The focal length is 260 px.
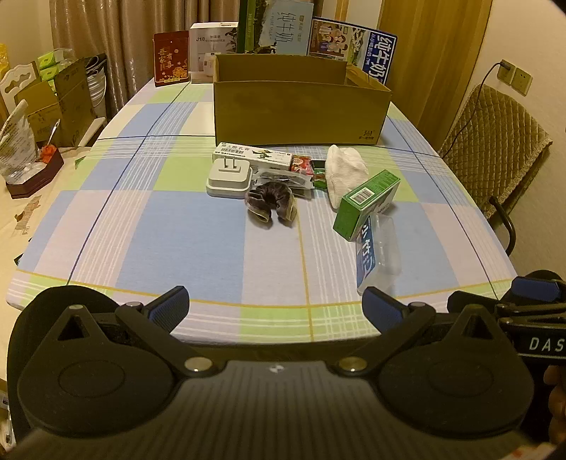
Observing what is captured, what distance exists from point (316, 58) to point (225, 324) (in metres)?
0.610

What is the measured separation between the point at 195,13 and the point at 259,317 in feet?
5.562

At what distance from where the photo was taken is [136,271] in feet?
0.928

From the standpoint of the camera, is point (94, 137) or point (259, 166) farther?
point (94, 137)

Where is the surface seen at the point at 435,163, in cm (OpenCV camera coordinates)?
(37.1, -14.5, 52.8)

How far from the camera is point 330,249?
1.106 feet

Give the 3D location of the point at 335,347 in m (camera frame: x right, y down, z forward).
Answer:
(0.063, 0.131, 0.258)

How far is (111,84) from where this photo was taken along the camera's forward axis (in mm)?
1345

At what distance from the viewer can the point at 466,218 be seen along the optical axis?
0.405 meters

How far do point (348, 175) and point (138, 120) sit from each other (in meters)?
0.494

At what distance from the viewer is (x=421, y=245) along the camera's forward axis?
0.352m

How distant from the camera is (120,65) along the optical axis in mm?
1276

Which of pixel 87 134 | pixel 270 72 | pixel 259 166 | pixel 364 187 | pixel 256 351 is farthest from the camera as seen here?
pixel 87 134

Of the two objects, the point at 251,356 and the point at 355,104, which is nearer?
the point at 251,356

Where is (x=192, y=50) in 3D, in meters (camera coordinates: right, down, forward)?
(-0.245, -0.506, 0.613)

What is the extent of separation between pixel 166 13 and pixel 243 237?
168.0 cm

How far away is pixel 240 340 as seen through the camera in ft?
0.813

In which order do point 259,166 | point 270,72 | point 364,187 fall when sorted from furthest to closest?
point 270,72 > point 259,166 > point 364,187

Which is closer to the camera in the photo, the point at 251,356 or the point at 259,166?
the point at 251,356

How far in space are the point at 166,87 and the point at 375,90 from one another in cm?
59.7

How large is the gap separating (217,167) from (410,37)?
0.892 metres

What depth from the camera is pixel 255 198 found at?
13.48 inches

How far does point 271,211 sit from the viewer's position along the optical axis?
13.53 inches
